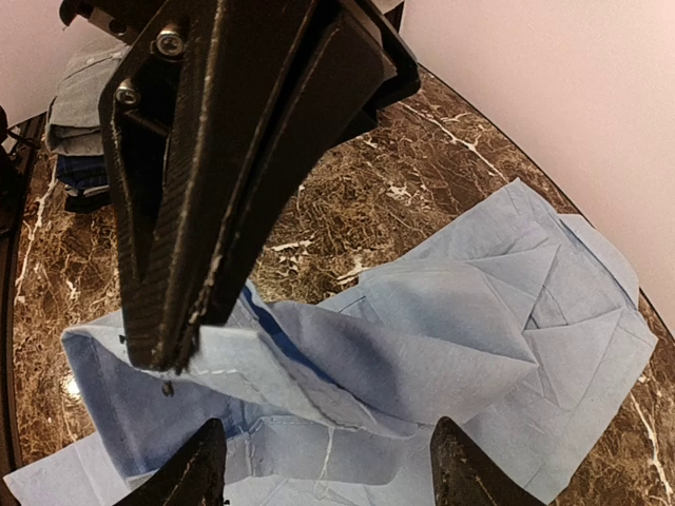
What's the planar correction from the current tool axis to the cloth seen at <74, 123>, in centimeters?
left: 26.3 and up: 8.2
